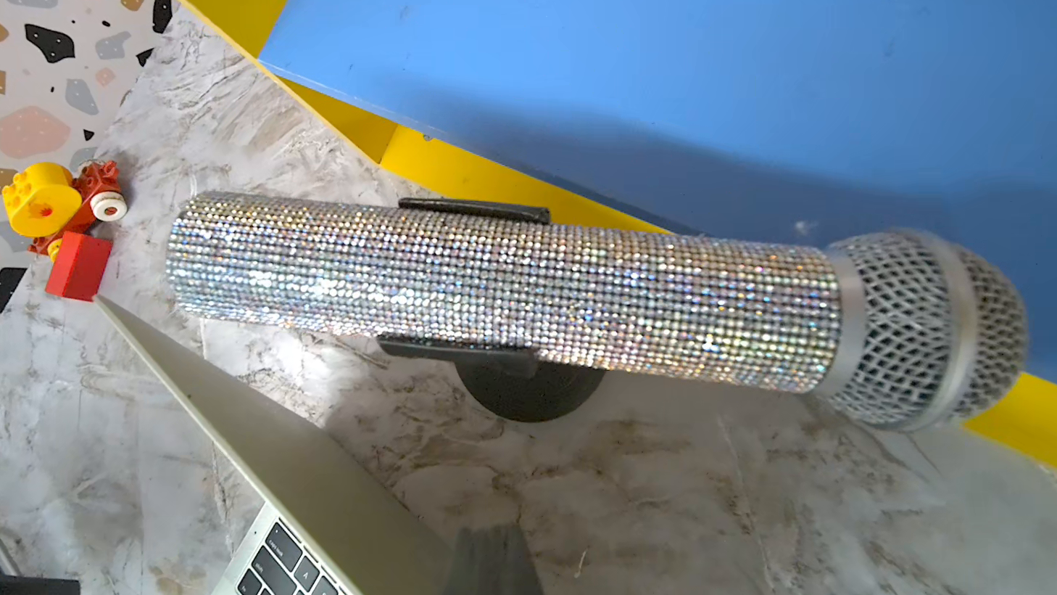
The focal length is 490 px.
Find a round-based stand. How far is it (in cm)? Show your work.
Position in the image: (541, 397)
Endpoints: (469, 392), (593, 392)
Span in pixels = 593 − 469 = 124 px
Real span ≈ 8.3 cm
Depth = focal length × real span ÷ span in pixels = 490 × 8.3 ÷ 124 = 32.8 cm
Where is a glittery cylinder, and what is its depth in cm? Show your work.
Position in the image: (682, 306)
Endpoints: (168, 258), (840, 323)
Span in pixels = √((840 − 168)² + (323 − 258)²) = 675 px
Real span ≈ 18.3 cm
Depth = focal length × real span ÷ span in pixels = 490 × 18.3 ÷ 675 = 13.3 cm
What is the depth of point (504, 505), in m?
0.321
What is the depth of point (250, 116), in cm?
47.0
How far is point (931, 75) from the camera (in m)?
0.167
